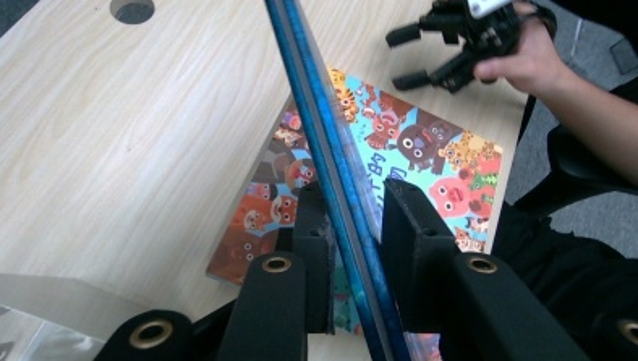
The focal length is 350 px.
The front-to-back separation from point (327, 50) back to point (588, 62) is 103.0 centimeters.
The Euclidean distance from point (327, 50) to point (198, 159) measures 22.0 centimeters.
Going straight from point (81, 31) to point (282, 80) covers 23.5 centimeters.
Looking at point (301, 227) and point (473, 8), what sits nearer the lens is point (301, 227).
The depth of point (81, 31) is 40.7 centimeters.
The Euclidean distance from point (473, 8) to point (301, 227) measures 33.3 centimeters.
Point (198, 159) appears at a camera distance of 38.4 centimeters.
